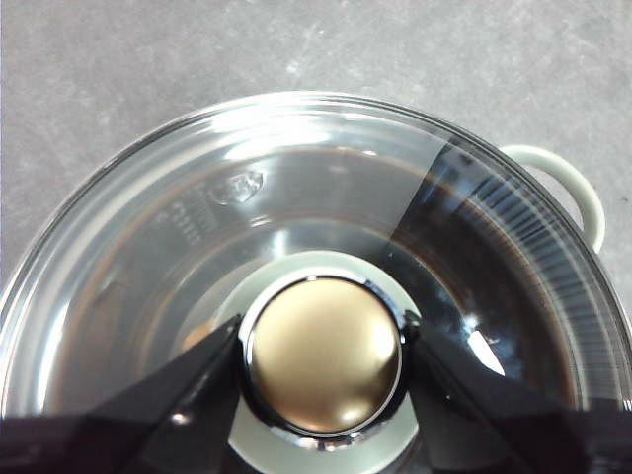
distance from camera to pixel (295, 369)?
It's 11.9 centimetres away.

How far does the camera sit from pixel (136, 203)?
About 18.8 centimetres.

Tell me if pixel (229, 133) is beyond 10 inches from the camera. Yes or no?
No.

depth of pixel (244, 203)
About 20.7 centimetres.

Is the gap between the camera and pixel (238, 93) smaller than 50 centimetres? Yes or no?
Yes.

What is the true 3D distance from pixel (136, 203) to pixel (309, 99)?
About 8.7 centimetres, straight-line.

